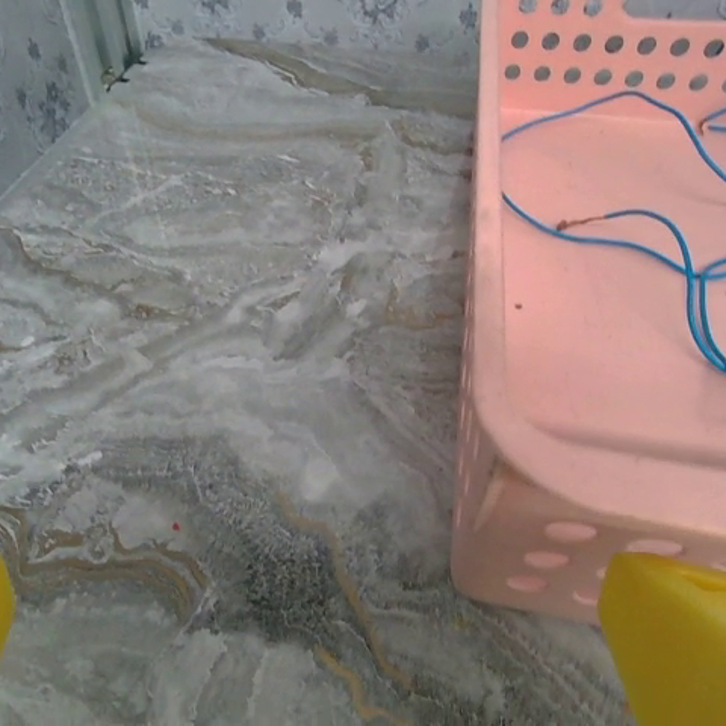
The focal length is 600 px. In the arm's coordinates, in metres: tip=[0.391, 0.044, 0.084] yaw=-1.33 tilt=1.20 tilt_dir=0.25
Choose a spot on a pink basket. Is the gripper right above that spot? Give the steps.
Pink basket: at (601, 457)
Spot straight below the gripper: (309, 699)
Gap right in the image ≈ 0.043 m
Gap up in the image ≈ 0.011 m
Image right, in the arm's axes = (cos(yaw), sin(yaw)) = (cos(-1.33), sin(-1.33)) = (0.238, -0.971)
Image up, in the arm's axes = (-sin(yaw), cos(yaw)) = (0.971, 0.238)
Move = gap right × image right + gap up × image up = 0.043 × (0.238, -0.971) + 0.011 × (0.971, 0.238) = (0.021, -0.039) m
Target = tip + move = (0.391, 0.044) + (0.021, -0.039) = (0.412, 0.005) m
Length of the move = √(0.021² + (-0.039)²) = 0.044 m
Lined up (within 0.02 m)? 0.044 ≥ 0.02, so no
